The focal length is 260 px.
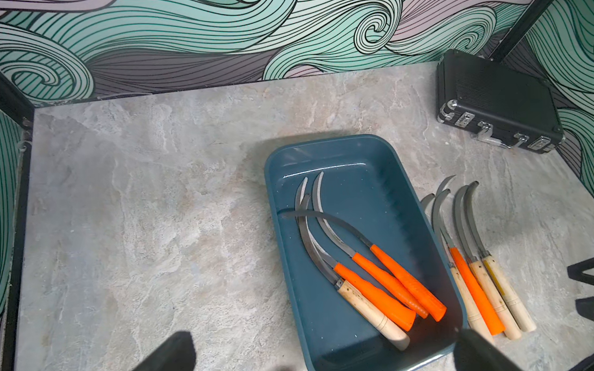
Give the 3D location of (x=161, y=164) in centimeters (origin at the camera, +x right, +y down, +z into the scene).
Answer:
(-23.4, -3.5, 49.6)

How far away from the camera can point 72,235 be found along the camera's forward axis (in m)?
0.44

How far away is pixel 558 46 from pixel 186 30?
2.905 ft

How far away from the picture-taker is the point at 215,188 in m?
0.48

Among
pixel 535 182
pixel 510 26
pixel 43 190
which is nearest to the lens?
pixel 43 190

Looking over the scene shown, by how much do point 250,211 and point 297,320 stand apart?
19.4cm

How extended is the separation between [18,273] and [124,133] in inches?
9.50

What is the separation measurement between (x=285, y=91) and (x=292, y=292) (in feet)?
1.34

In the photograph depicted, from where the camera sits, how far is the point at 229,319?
0.40 meters

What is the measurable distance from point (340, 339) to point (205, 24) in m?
0.55

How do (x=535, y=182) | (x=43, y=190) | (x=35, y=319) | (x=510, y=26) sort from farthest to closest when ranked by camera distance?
(x=510, y=26)
(x=535, y=182)
(x=43, y=190)
(x=35, y=319)

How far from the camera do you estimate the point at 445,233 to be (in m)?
0.48

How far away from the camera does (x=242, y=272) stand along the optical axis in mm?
426

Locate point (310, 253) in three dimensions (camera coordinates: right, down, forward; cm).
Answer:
(2.5, 10.6, 43.9)

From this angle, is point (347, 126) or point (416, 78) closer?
point (347, 126)

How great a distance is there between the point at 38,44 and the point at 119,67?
0.10m

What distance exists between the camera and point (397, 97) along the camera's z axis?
2.056 ft

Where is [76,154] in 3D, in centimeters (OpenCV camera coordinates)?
(-37.0, -4.9, 49.3)

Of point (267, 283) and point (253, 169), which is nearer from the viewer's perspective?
point (267, 283)

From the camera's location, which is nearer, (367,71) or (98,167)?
(98,167)

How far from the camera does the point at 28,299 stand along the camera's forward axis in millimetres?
397

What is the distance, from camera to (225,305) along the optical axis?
1.326 ft

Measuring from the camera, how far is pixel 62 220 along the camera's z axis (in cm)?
44.5
